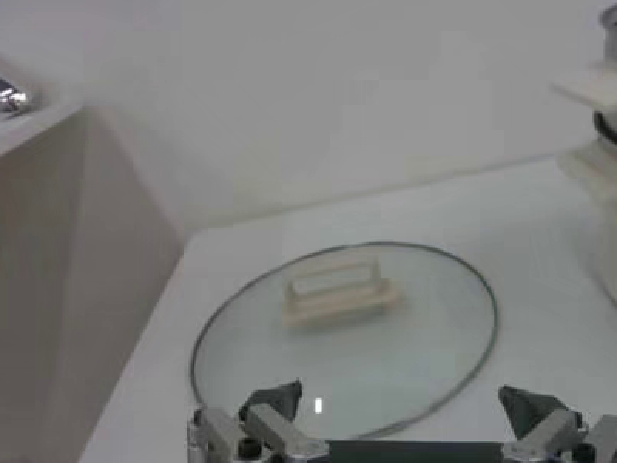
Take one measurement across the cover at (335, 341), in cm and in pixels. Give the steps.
Actual size: about 27.8 cm
Edges: (196, 341), (494, 341)
Size in pixels = 494 - 196 = 298 px
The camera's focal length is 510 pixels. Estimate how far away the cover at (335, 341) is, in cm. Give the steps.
Depth = focal length * actual size / size in pixels = 510 * 27.8 / 298 = 47.6 cm
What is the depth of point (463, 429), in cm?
35.0
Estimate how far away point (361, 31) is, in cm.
61.0
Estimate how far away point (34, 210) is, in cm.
68.5
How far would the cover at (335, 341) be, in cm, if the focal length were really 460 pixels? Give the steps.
Depth = focal length * actual size / size in pixels = 460 * 27.8 / 298 = 42.9 cm
